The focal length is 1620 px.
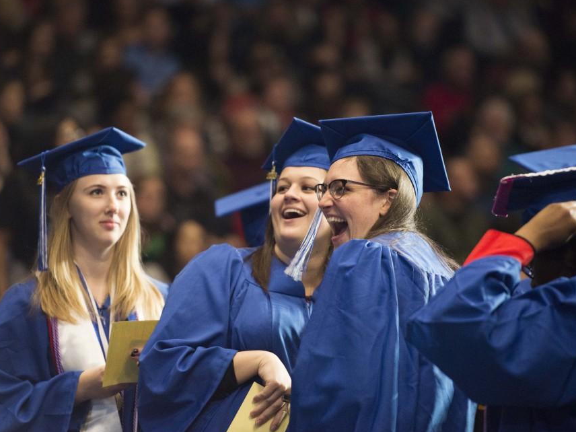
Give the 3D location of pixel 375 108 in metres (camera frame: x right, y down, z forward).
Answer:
(0.73, -0.90, 13.55)

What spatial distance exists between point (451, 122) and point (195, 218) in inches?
142

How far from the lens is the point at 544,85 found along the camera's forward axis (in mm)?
14436

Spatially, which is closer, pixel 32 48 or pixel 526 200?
pixel 526 200

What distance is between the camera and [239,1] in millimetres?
14045

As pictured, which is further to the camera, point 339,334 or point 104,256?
point 104,256

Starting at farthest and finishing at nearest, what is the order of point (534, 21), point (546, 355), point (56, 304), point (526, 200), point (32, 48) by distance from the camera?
point (534, 21)
point (32, 48)
point (56, 304)
point (526, 200)
point (546, 355)

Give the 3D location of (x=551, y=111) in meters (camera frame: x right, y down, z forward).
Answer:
(2.28, -0.91, 14.02)

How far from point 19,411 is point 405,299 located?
1923mm

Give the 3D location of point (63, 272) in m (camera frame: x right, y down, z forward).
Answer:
(-0.84, 0.21, 6.02)

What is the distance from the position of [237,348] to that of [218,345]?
7 centimetres

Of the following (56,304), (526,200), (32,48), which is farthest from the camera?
(32,48)

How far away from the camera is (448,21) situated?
14.9 metres

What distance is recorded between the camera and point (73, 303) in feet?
19.3

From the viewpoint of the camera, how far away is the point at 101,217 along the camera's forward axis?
6099 mm

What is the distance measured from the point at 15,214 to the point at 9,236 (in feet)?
0.76

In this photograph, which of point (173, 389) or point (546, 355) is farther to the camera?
point (173, 389)

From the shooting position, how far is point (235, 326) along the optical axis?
510 cm

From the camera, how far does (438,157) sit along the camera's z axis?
483 centimetres

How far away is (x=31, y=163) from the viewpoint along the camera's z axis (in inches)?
244

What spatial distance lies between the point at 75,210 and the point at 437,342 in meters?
2.77

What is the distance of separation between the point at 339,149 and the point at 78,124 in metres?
5.56

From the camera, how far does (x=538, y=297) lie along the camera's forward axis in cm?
369
